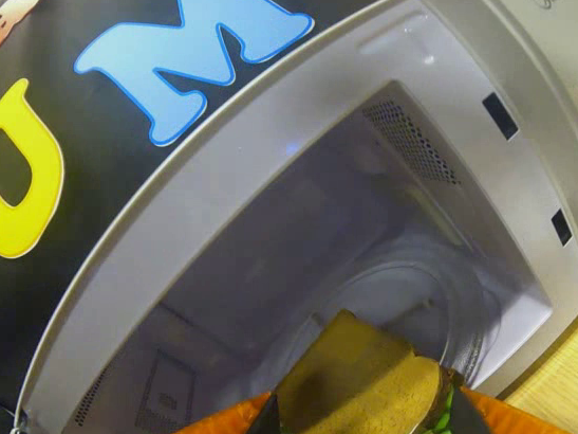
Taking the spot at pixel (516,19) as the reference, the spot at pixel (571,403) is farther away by 38 mm.
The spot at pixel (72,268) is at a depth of 528 mm.
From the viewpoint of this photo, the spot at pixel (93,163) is 515 mm away.
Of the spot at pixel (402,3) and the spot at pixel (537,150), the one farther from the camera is the spot at pixel (537,150).
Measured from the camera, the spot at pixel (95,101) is 498 mm away.
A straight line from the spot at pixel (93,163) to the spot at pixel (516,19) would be 595 mm long.
